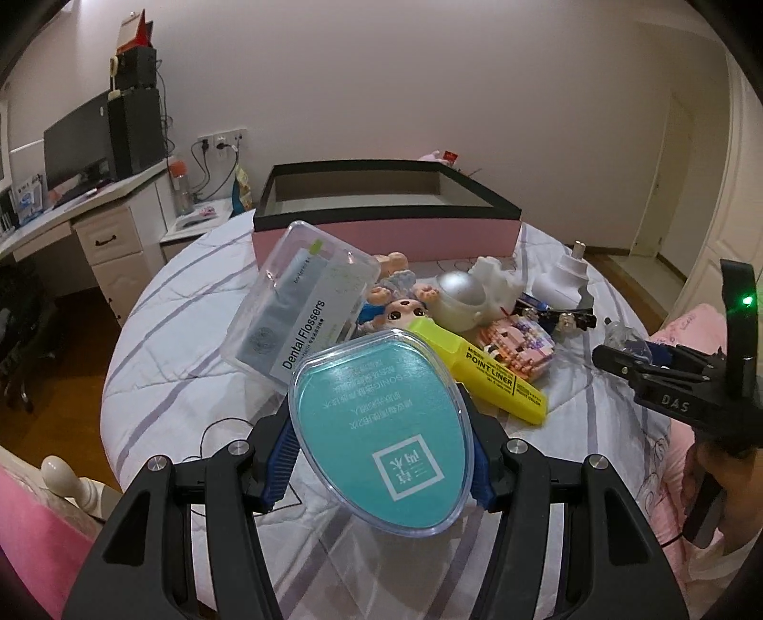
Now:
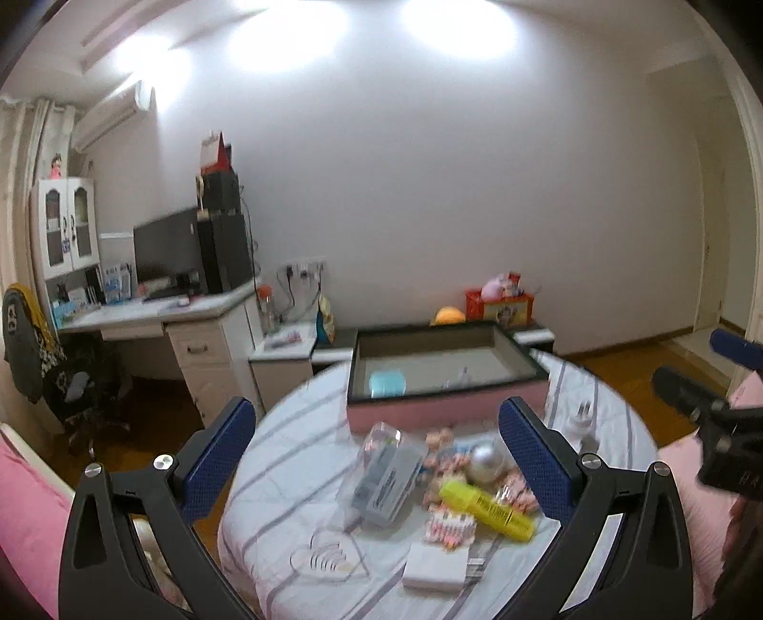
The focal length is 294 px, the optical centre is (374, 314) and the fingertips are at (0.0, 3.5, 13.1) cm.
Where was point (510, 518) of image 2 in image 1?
[517, 384]
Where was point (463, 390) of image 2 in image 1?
[413, 210]
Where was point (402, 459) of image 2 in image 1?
[336, 282]
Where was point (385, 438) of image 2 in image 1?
[306, 245]
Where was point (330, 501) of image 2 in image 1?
[226, 372]
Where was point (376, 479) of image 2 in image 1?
[288, 315]
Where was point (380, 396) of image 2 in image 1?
[300, 211]
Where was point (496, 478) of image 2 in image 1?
[477, 325]
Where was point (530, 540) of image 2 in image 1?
[543, 422]
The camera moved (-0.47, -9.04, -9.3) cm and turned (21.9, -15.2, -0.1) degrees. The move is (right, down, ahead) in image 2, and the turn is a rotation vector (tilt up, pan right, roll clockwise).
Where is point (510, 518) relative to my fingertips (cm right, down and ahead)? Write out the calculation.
Match in image 1: (517, 384)
Lens distortion: too large to triangulate
Depth by eye ~ 19.4 cm
Right of the camera ~ 12.2 cm
Down from the camera ~ 18.2 cm
Offset = (right, down, depth) - fingertips = (12.2, 18.2, 19.4) - (0.0, 3.5, 13.1) = (12.2, 14.7, 6.3) cm
Between the fingers? no
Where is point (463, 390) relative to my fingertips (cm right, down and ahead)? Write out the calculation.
Match in image 1: (413, 210)
Lens distortion: too large to triangulate
Depth by eye ~ 34.9 cm
Right of the camera ~ 11.2 cm
Down from the camera ~ 9.6 cm
Offset = (right, down, depth) - fingertips = (11.2, 9.6, 34.9) - (0.0, 3.5, 13.1) = (11.2, 6.1, 21.8) cm
Between the fingers? no
